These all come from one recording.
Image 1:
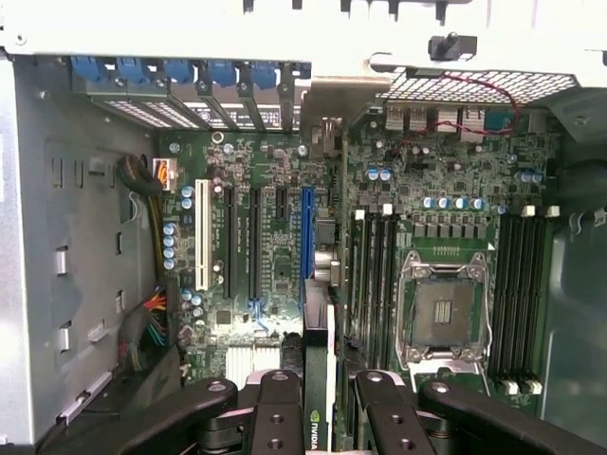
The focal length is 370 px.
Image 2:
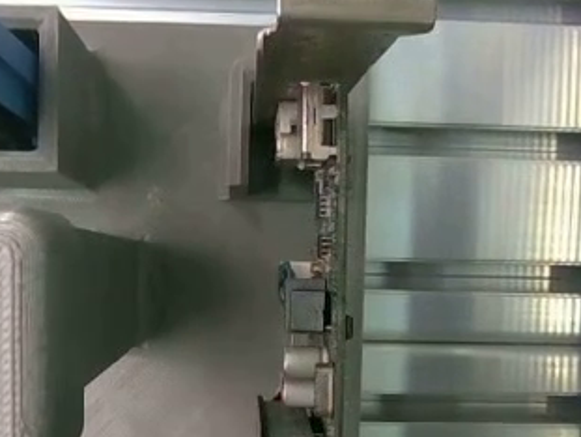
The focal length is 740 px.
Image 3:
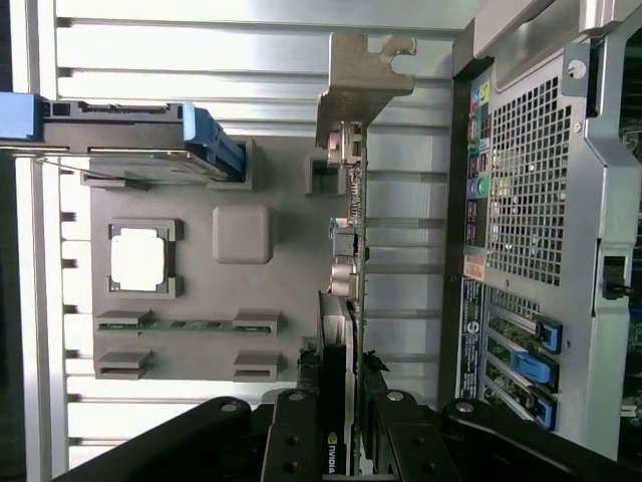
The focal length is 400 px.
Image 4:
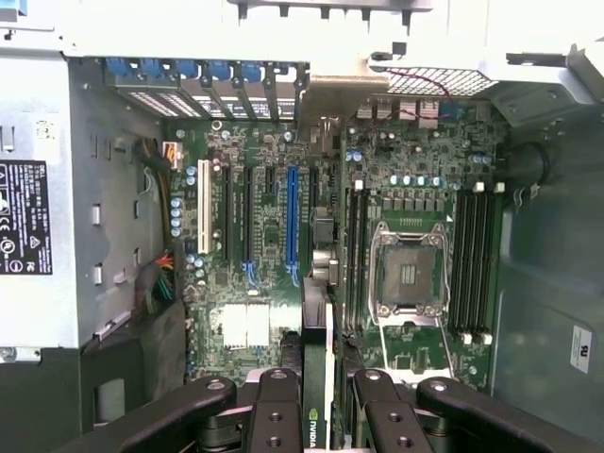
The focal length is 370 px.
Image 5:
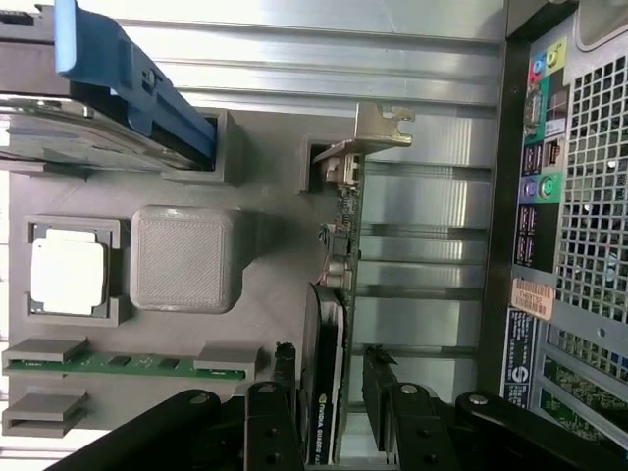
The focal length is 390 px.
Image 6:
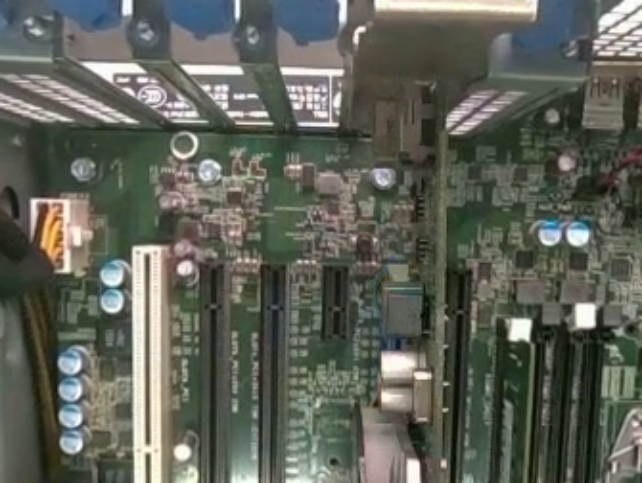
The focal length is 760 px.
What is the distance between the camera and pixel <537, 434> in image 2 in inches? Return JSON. {"answer_in": 8.7}
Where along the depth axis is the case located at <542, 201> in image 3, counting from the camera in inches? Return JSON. {"answer_in": 8.7}
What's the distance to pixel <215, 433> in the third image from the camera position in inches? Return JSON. {"answer_in": 3.6}
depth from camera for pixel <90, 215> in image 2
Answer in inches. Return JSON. {"answer_in": 8.2}
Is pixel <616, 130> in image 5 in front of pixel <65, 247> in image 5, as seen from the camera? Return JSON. {"answer": true}
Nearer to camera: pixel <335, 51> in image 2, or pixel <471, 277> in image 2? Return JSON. {"answer": "pixel <335, 51> in image 2"}
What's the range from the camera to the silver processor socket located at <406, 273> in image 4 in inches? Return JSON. {"answer_in": 14.3}
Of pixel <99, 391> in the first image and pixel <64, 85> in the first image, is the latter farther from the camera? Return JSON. {"answer": false}
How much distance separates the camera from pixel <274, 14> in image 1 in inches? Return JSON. {"answer_in": 11.9}
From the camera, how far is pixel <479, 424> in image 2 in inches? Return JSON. {"answer_in": 8.7}
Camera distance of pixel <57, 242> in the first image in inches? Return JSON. {"answer_in": 6.9}
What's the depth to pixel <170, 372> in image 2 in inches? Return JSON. {"answer_in": 8.3}
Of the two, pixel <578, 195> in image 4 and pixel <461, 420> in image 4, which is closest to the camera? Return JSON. {"answer": "pixel <461, 420> in image 4"}
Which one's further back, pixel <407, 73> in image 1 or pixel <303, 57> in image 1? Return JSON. {"answer": "pixel <407, 73> in image 1"}
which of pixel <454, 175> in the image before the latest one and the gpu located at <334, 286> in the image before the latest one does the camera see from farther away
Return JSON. {"answer": "pixel <454, 175> in the image before the latest one"}
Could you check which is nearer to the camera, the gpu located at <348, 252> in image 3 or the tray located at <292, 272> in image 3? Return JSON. {"answer": "gpu"}
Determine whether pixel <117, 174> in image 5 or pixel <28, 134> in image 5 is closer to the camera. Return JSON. {"answer": "pixel <28, 134> in image 5"}
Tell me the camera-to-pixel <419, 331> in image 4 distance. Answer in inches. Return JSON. {"answer_in": 14.6}
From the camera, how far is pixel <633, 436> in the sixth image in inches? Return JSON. {"answer_in": 10.1}
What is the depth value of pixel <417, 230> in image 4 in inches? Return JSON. {"answer_in": 14.3}
